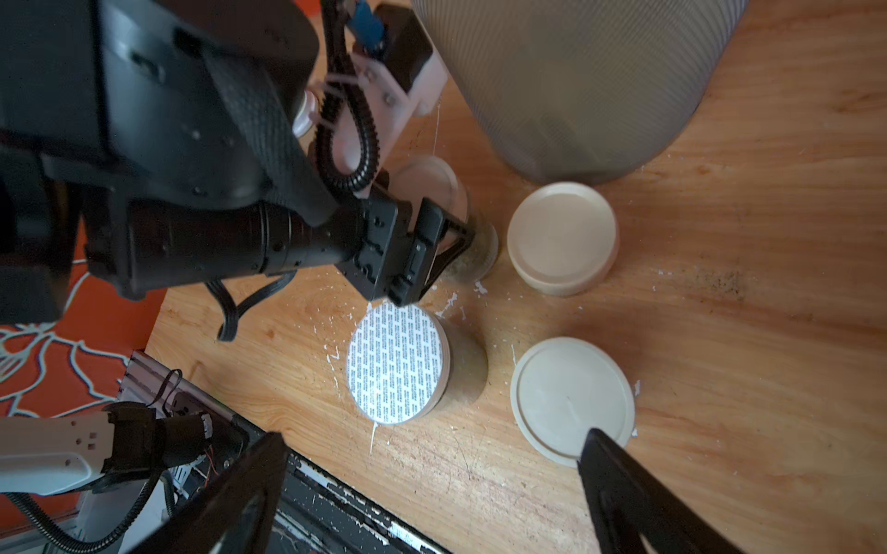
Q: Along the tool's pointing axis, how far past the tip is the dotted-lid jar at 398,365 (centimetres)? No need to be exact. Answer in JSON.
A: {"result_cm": 11}
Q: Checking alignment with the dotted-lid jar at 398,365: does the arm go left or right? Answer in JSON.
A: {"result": "left"}
